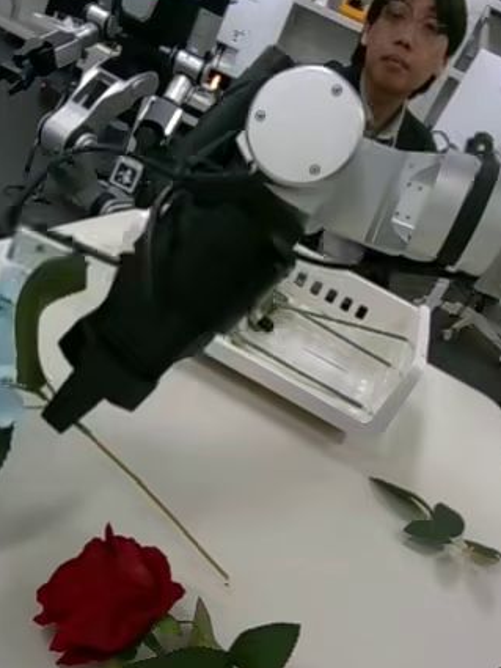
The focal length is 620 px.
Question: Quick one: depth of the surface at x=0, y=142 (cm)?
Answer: I'd say 361.3cm.

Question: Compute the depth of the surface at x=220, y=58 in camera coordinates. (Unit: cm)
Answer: 286.1cm or so.

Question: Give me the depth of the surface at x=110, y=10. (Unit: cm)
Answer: Around 218.4cm.

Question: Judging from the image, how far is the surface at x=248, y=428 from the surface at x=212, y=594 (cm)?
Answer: Around 23.5cm, point to point.

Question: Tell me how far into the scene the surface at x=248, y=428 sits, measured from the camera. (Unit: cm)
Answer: I'd say 64.9cm.

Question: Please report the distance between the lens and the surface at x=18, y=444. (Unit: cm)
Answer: Maybe 48.1cm.

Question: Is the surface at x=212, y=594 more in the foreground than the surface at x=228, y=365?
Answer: yes

